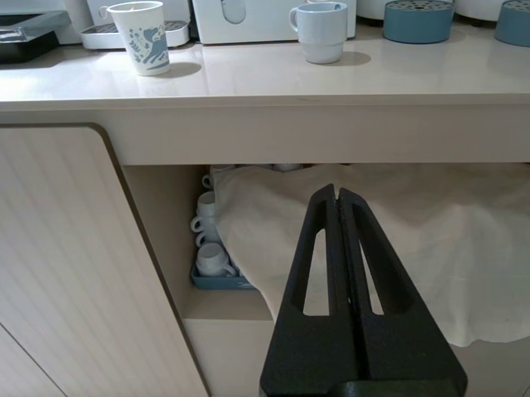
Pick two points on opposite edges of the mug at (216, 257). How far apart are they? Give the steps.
Physical span ≈ 7.3 cm
Opposite edges: (216, 243), (216, 275)
Span in the image = 275 − 243 = 32 px
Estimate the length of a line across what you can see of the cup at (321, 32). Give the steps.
Physical span ≈ 7.3 cm
Opposite edges: (298, 32), (346, 32)
Span in the image = 346 − 298 = 48 px
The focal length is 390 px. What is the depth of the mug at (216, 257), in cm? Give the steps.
Distance from the camera = focal length × physical span / span in the image = 390 × 7.3 / 32 = 89.0 cm
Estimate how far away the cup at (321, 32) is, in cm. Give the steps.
Distance from the camera = focal length × physical span / span in the image = 390 × 7.3 / 48 = 59.3 cm
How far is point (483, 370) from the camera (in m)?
0.93
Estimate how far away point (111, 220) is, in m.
0.64
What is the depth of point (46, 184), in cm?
60.2
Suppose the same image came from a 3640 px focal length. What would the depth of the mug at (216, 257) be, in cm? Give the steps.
Distance from the camera = focal length × physical span / span in the image = 3640 × 7.3 / 32 = 830.4 cm
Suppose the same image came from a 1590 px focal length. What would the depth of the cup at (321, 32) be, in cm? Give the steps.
Distance from the camera = focal length × physical span / span in the image = 1590 × 7.3 / 48 = 241.8 cm
